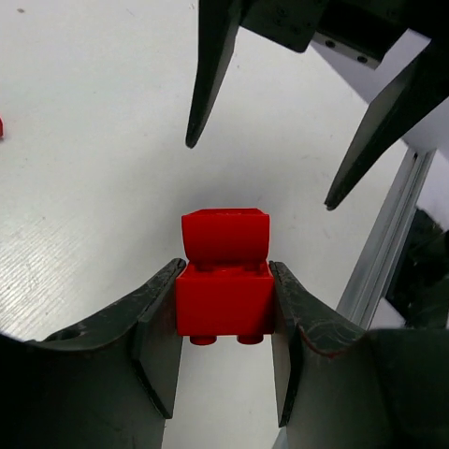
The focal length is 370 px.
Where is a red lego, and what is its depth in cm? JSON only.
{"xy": [224, 287], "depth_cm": 11.9}
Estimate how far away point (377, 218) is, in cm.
55.0
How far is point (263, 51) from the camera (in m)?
0.568
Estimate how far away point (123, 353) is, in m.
0.069
